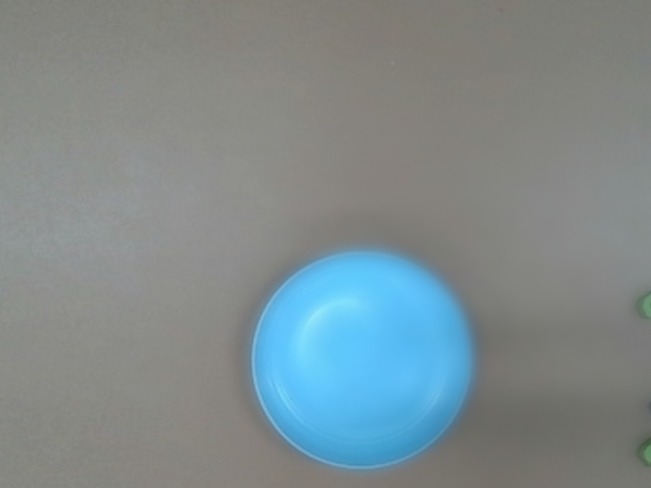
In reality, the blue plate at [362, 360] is 20.2 centimeters wide.
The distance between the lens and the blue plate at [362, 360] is 62.5 centimeters.
